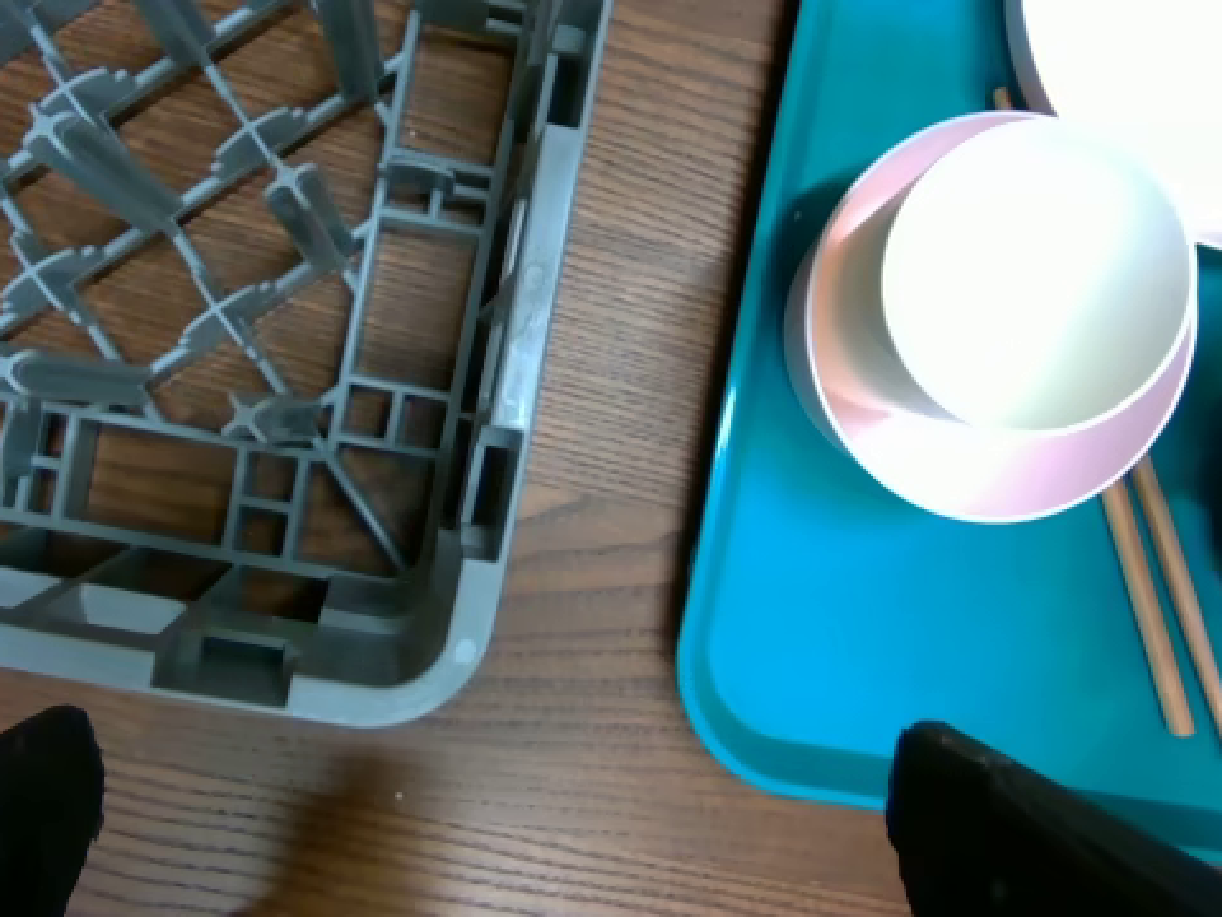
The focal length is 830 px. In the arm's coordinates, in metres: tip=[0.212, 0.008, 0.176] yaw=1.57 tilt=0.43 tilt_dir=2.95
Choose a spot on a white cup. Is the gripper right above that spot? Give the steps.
White cup: at (1032, 266)
Going straight down, the gripper lands at: (459, 606)
Gap right in the image ≈ 0.137 m
Gap up in the image ≈ 0.079 m
Image right, in the arm's axes = (cos(yaw), sin(yaw)) = (cos(1.57), sin(1.57)) = (0.001, 1.000)
Image up, in the arm's axes = (-sin(yaw), cos(yaw)) = (-1.000, 0.001)
Move = gap right · image right + gap up · image up = 0.137 · (0.001, 1.000) + 0.079 · (-1.000, 0.001) = (-0.079, 0.137) m
Target = tip + move = (0.212, 0.008) + (-0.079, 0.137) = (0.133, 0.145) m
Length of the move = √((-0.079)² + 0.137²) = 0.158 m
Lined up (within 0.02 m)? 0.158 ≥ 0.02, so no
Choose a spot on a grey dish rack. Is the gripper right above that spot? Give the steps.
Grey dish rack: at (143, 306)
Going straight down, the gripper lands at: (459, 606)
Gap right in the image ≈ -0.100 m
Gap up in the image ≈ 0.077 m
Image right, in the arm's axes = (cos(yaw), sin(yaw)) = (cos(1.57), sin(1.57)) = (0.001, 1.000)
Image up, in the arm's axes = (-sin(yaw), cos(yaw)) = (-1.000, 0.001)
Move = gap right · image right + gap up · image up = -0.100 · (0.001, 1.000) + 0.077 · (-1.000, 0.001) = (-0.077, -0.100) m
Target = tip + move = (0.212, 0.008) + (-0.077, -0.100) = (0.135, -0.092) m
Length of the move = √((-0.077)² + (-0.100)²) = 0.126 m
Lined up (within 0.02 m)? 0.126 ≥ 0.02, so no
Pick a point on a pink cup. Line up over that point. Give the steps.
Pink cup: at (955, 472)
Going straight down, the gripper lands at: (459, 606)
Gap right in the image ≈ 0.143 m
Gap up in the image ≈ 0.028 m
Image right, in the arm's axes = (cos(yaw), sin(yaw)) = (cos(1.57), sin(1.57)) = (0.001, 1.000)
Image up, in the arm's axes = (-sin(yaw), cos(yaw)) = (-1.000, 0.001)
Move = gap right · image right + gap up · image up = 0.143 · (0.001, 1.000) + 0.028 · (-1.000, 0.001) = (-0.028, 0.143) m
Target = tip + move = (0.212, 0.008) + (-0.028, 0.143) = (0.184, 0.151) m
Length of the move = √((-0.028)² + 0.143²) = 0.146 m
Already lined up (within 0.02 m)? 0.146 ≥ 0.02, so no
